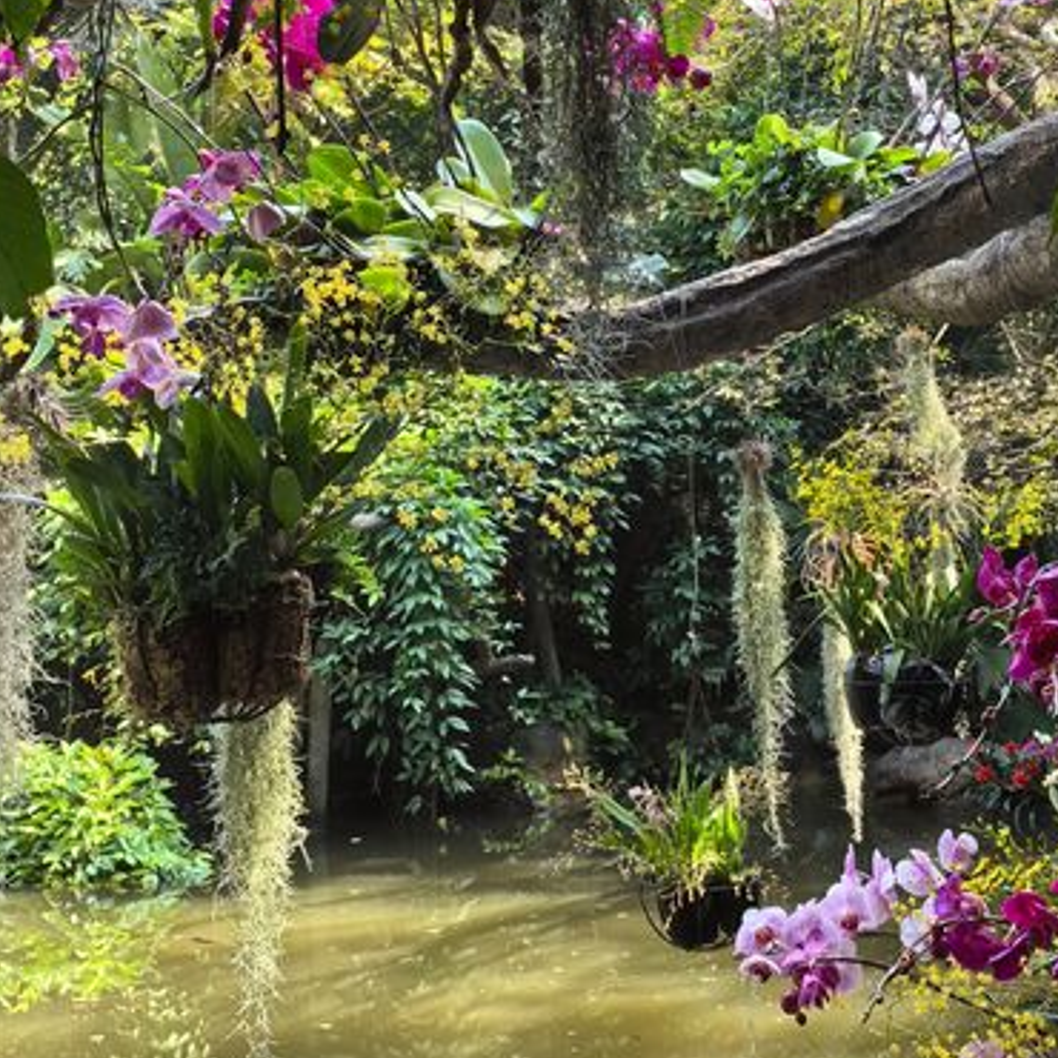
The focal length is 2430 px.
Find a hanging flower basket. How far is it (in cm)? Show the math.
Pixel: (221, 659)
Edges: (124, 687), (307, 630)
Size in pixels = sqrt((307 - 124)^2 + (687 - 630)^2) = 192 px
Real size ≈ 30.3 cm
Depth = focal length * real size / size in pixels = 2430 * 30.3 / 192 = 383.5 cm
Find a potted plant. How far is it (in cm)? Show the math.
Pixel: (204, 530)
Edges: (167, 313), (213, 719)
Size in pixels = sqrt((213 - 167)^2 + (719 - 313)^2) = 409 px
Real size ≈ 66.5 cm
Depth = focal length * real size / size in pixels = 2430 * 66.5 / 409 = 395.1 cm
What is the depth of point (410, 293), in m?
3.88
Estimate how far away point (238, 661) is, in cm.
382.6
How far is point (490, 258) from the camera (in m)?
3.85
